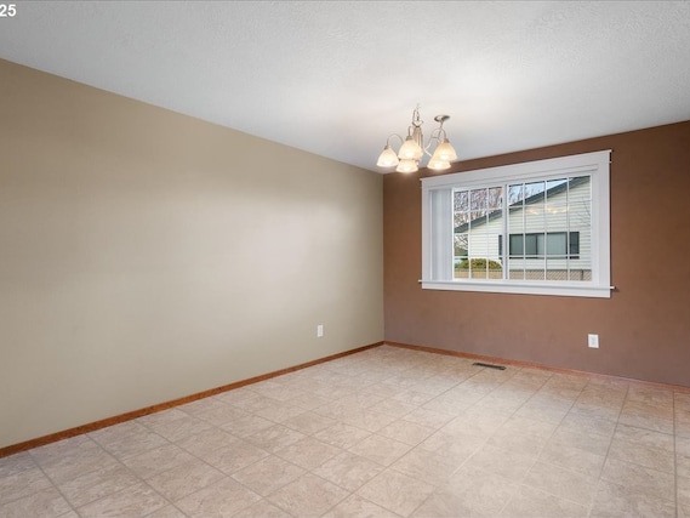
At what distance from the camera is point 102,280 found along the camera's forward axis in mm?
2834

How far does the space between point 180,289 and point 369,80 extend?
219 cm

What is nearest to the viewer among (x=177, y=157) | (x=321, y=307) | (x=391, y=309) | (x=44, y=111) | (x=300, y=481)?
(x=300, y=481)

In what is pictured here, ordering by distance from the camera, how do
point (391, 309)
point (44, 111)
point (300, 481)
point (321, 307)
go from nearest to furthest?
point (300, 481)
point (44, 111)
point (321, 307)
point (391, 309)

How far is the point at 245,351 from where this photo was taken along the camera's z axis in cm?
378

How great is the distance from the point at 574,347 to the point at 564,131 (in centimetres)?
213

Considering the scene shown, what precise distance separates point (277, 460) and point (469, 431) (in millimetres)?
1300

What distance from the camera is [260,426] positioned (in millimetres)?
2823

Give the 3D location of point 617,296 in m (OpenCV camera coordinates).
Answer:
(2.60, 0.36, 3.77)

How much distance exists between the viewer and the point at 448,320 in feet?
15.9

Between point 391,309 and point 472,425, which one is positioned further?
point 391,309

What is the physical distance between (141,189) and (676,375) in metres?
4.77

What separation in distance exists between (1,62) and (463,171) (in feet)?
13.8

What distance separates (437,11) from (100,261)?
2647 millimetres

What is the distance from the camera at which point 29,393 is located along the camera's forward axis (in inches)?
98.7

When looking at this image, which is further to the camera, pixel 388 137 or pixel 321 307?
pixel 321 307

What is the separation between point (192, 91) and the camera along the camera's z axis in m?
2.86

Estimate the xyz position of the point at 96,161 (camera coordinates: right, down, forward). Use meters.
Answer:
(-1.74, -0.68, 2.80)

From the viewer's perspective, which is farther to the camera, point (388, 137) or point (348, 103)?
point (388, 137)

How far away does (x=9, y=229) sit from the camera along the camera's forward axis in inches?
95.8

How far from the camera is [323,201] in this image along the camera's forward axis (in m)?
4.61

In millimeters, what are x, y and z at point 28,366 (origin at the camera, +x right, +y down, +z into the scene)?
(-1979, 675, 2506)

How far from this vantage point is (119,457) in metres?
2.38
